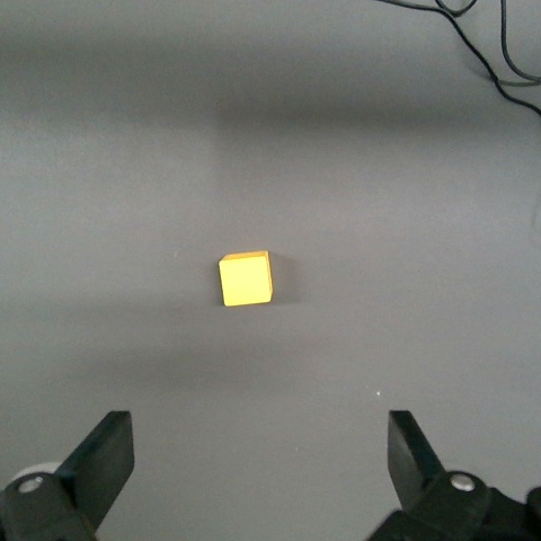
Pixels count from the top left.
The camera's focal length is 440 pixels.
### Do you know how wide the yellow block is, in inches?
2.1

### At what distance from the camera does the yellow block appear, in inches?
18.2

